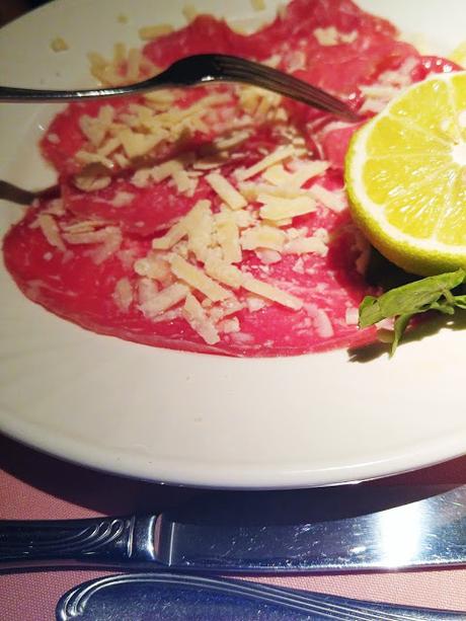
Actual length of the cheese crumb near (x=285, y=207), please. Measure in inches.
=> approximately 0.7 in
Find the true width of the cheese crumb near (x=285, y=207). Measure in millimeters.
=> approximately 6 mm
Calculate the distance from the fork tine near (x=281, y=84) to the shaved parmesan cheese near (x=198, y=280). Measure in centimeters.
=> approximately 8.2 cm
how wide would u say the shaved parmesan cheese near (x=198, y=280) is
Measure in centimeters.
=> approximately 0.6 cm
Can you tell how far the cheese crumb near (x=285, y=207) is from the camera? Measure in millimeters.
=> approximately 311 mm
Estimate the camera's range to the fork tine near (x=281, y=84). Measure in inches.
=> approximately 13.3 in
